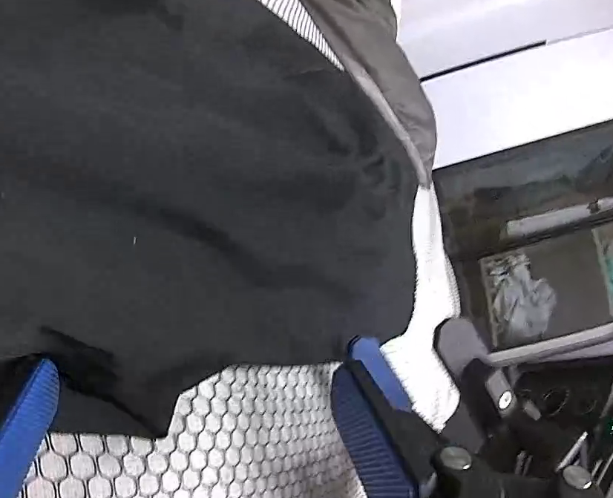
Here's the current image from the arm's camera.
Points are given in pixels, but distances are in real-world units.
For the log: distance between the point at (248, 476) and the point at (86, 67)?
About 0.21 metres apart.

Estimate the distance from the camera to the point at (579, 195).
The camera is 1.92 metres from the point at (579, 195).

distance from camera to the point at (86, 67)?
Somewhere near 0.15 metres.

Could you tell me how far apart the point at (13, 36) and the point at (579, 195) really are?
2.31 metres

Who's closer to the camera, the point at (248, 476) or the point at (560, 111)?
the point at (248, 476)

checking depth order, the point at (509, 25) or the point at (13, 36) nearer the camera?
The point at (13, 36), it seems.

